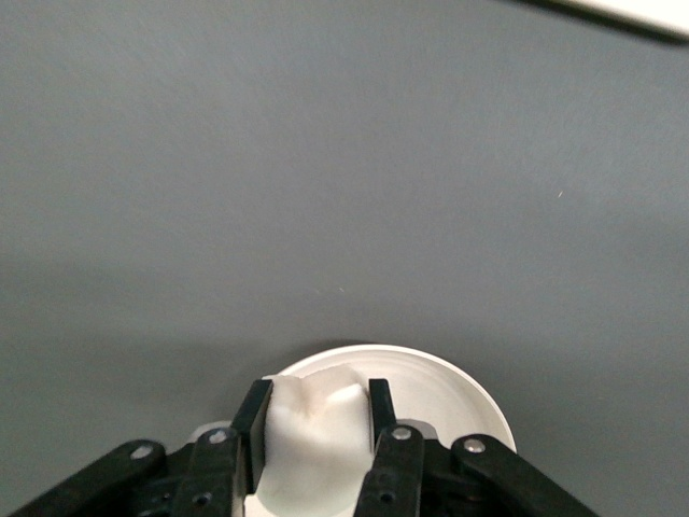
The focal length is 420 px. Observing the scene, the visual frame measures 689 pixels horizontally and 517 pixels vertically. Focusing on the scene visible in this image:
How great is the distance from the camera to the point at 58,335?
276 millimetres

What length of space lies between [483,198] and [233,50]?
7.14 inches

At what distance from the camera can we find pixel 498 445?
111 millimetres

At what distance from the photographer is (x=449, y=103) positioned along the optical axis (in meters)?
0.260

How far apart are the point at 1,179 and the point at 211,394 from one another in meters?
0.190

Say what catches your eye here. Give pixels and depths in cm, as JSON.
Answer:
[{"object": "small white bun", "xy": [314, 430], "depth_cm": 14.3}]

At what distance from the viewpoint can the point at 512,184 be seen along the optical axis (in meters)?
0.270

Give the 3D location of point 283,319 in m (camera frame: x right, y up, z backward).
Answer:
(-0.043, -0.038, -0.279)

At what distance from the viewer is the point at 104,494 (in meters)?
0.095

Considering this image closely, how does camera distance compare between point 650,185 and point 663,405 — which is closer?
point 650,185

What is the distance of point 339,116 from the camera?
25.9 cm

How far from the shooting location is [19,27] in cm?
24.5

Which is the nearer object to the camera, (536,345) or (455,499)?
(455,499)

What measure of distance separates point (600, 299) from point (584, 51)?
162mm

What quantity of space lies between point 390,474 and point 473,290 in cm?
20.2

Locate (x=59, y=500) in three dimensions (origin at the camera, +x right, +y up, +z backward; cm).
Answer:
(-6.5, -5.4, -9.4)

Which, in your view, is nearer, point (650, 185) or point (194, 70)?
point (194, 70)

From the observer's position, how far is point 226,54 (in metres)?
0.251
